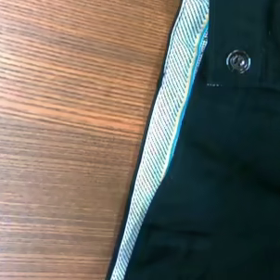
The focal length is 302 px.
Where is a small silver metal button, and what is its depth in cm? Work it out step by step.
Location: (238, 61)
Edges: (233, 72), (244, 51)
Size in the image = √((244 - 233)² + (72 - 51)²) = 24 px
Physical size ≈ 1.5 cm
Distance = focal length × physical size / size in the image = 302 × 1.5 / 24 = 18.9 cm
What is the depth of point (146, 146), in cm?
20.1
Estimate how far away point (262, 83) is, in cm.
20.6
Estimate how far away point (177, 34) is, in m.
0.193
